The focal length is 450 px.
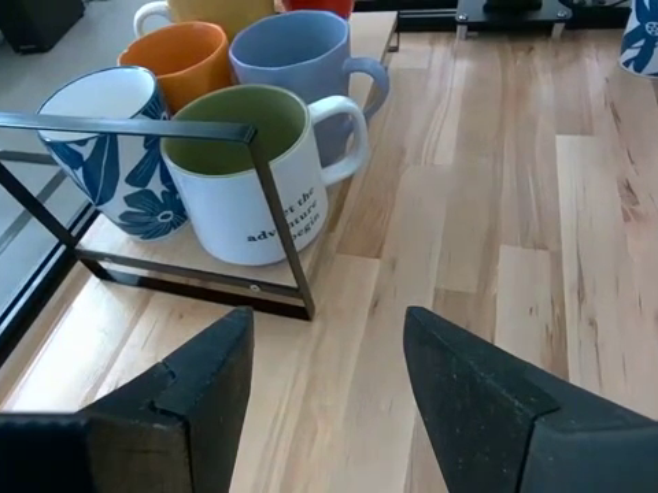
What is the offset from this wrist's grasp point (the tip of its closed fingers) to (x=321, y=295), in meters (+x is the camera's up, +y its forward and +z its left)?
(-0.018, 0.237, 0.008)

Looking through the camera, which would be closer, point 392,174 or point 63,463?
point 63,463

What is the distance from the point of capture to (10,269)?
61.37 inches

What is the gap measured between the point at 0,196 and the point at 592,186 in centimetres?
224.5

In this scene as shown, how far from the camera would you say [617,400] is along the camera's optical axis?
276 mm

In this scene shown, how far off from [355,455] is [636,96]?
435 mm

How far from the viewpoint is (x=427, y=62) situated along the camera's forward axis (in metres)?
0.54

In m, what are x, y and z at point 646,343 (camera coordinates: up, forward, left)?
(-0.062, 0.297, -0.202)

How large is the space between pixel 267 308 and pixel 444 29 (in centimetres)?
45.2

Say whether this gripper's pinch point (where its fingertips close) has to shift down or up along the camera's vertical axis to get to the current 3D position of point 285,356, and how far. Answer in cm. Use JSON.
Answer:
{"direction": "down", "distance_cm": 5.9}

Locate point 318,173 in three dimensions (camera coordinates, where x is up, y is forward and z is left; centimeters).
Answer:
(4.8, 29.3, 0.7)

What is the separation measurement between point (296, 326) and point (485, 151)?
247mm

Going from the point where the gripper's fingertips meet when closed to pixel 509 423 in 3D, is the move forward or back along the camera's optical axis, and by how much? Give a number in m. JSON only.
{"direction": "back", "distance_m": 0.043}

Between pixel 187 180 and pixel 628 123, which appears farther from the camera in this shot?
pixel 628 123

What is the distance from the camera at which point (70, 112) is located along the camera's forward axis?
0.914 ft

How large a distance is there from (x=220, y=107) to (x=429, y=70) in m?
0.32

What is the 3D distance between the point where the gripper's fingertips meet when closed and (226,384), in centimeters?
3.9

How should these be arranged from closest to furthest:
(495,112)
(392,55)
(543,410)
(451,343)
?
(543,410) → (451,343) → (495,112) → (392,55)

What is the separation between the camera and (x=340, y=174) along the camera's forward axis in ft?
1.09

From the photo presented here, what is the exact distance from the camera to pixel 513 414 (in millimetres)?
66

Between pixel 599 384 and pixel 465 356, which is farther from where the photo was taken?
pixel 599 384

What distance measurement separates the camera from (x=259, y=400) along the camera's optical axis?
0.30m

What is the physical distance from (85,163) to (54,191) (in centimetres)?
189.8

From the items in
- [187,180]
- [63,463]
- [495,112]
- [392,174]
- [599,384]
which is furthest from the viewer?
[495,112]

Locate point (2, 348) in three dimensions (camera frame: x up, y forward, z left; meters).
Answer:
(-0.082, 0.333, 0.262)

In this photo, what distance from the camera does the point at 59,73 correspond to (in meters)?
2.60

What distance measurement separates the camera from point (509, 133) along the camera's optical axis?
0.44 m
